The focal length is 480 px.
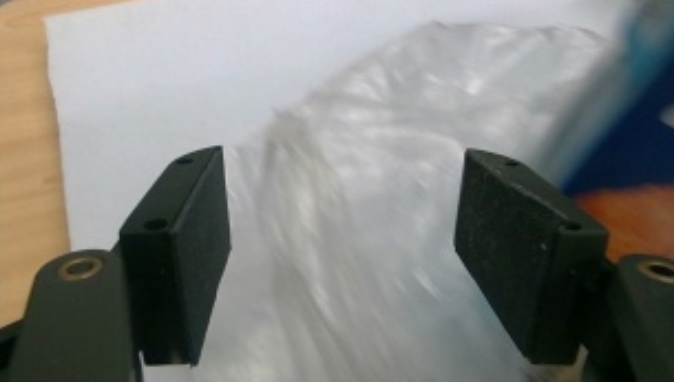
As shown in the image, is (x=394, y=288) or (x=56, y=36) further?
(x=56, y=36)

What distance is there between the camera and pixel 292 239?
233 millimetres

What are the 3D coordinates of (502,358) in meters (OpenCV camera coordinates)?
(0.070, 0.072, 0.207)

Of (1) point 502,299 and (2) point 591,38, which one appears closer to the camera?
(1) point 502,299

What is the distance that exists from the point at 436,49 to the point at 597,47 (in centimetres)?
12.1

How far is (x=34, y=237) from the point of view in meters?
0.246

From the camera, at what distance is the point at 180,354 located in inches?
3.24

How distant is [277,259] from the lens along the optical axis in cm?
22.6

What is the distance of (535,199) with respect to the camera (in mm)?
89

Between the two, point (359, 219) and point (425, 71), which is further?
point (425, 71)

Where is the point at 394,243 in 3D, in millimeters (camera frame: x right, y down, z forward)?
(28, 26, 236)

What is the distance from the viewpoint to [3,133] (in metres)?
0.289

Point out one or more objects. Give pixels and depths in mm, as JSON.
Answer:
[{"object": "bag", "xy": [374, 296], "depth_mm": 218}]

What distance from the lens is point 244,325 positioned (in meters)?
0.206

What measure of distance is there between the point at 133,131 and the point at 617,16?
1.226ft

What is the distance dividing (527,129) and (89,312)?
0.276 meters

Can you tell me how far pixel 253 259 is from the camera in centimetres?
22.6

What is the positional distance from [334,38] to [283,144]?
0.108m
